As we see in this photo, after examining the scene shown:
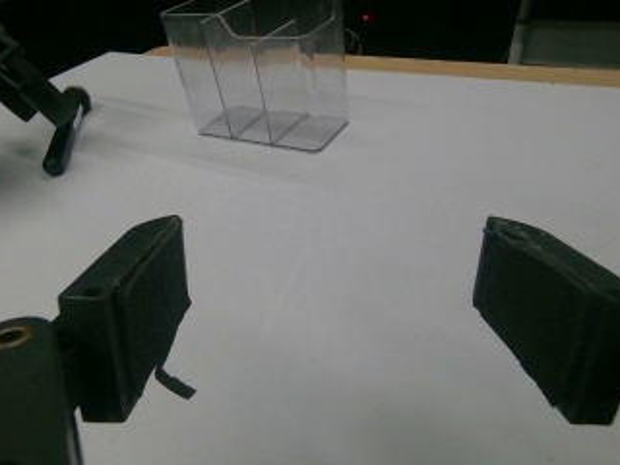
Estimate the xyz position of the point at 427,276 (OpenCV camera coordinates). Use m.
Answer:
(0.060, 0.022, 0.218)

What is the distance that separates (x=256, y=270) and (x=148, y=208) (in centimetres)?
11.1

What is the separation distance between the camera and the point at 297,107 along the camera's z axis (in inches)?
11.93

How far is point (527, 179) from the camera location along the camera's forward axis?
0.883 feet

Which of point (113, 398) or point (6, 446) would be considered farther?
point (113, 398)

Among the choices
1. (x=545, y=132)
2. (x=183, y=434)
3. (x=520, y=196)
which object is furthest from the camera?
(x=545, y=132)

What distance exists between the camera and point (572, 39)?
136.2 cm

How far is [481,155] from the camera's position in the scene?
0.294m

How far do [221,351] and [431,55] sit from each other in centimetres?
164.0

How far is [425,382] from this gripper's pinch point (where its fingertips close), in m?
0.093

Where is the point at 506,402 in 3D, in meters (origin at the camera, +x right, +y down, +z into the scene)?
(0.076, 0.065, 0.164)

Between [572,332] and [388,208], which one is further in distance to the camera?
[388,208]

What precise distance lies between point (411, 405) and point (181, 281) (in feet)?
0.379

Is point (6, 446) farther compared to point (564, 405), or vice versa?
point (564, 405)

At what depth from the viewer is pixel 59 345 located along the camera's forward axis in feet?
0.202

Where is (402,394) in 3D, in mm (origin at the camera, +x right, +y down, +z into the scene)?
(37, 66, 171)

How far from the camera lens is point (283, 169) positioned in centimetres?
31.4

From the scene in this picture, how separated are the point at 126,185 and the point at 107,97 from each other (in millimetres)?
218

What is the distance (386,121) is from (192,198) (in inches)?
6.73

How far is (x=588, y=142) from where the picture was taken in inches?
11.49

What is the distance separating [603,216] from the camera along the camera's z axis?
0.234m

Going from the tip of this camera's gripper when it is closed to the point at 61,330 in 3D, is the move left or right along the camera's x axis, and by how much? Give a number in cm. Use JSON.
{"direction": "left", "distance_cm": 4.5}

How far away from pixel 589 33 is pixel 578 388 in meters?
1.634

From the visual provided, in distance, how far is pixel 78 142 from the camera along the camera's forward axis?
1.299ft

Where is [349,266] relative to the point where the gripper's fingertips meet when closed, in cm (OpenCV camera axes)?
(1.6, 1.2, 11.7)

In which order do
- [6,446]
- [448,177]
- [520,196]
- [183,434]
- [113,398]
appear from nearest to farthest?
[6,446] < [113,398] < [183,434] < [520,196] < [448,177]

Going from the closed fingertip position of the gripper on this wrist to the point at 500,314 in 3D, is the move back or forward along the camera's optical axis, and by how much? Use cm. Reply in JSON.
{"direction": "back", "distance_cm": 1.9}
